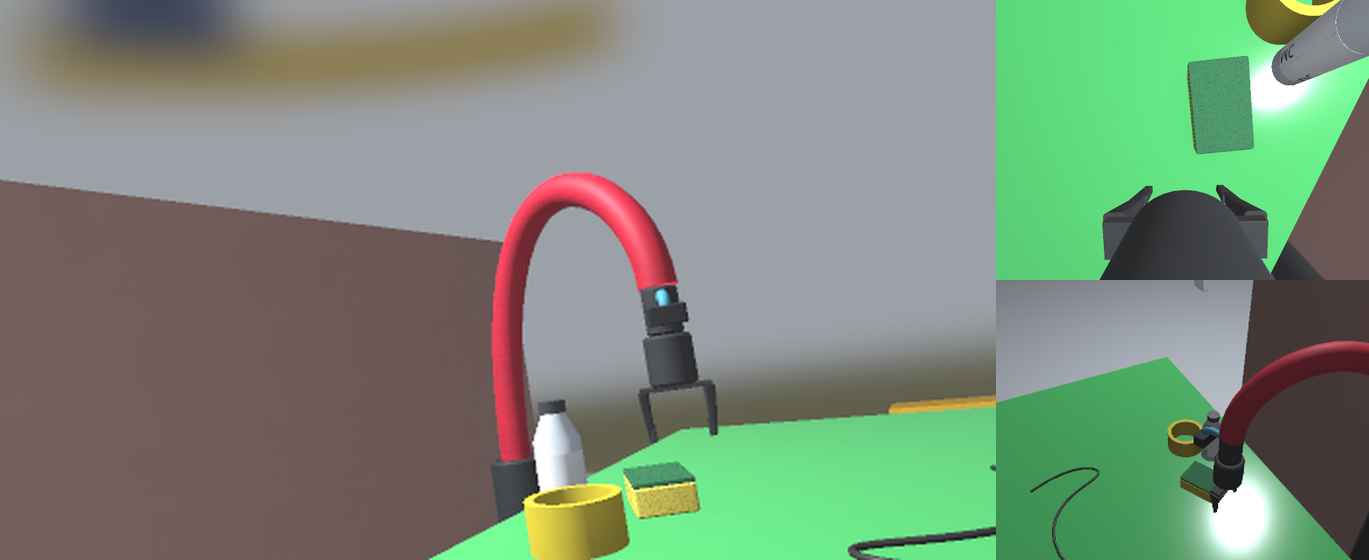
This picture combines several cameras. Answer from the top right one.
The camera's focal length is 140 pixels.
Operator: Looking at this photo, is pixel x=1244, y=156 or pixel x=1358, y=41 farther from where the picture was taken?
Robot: Pixel x=1244, y=156 sits farther back.
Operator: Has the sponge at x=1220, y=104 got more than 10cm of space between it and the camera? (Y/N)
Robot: Y
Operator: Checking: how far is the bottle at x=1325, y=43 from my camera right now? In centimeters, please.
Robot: It's 11.9cm away.
